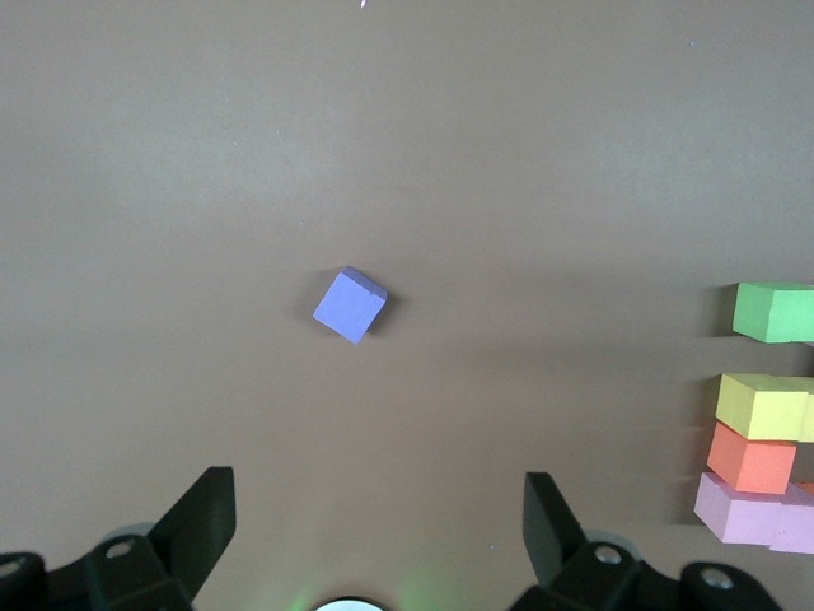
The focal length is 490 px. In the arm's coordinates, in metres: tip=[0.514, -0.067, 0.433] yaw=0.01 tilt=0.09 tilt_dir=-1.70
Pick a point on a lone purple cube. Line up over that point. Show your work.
Lone purple cube: at (350, 307)
Spot straight below the gripper: (407, 298)
Gap right in the image ≈ -0.061 m
Gap up in the image ≈ 0.000 m
Image right, in the arm's axes = (cos(yaw), sin(yaw)) = (cos(0.01), sin(0.01)) = (1.000, 0.010)
Image up, in the arm's axes = (-sin(yaw), cos(yaw)) = (-0.010, 1.000)
Move = gap right * image right + gap up * image up = -0.061 * (1.000, 0.010) + 0.000 * (-0.010, 1.000) = (-0.061, -0.001) m
Target = tip + move = (0.514, -0.067) + (-0.061, -0.001) = (0.453, -0.068) m
Distance to move = sqrt((-0.061)^2 + (-0.001)^2) = 0.061 m
Lined up before moving (within 0.02 m)? 0.061 >= 0.02, so no
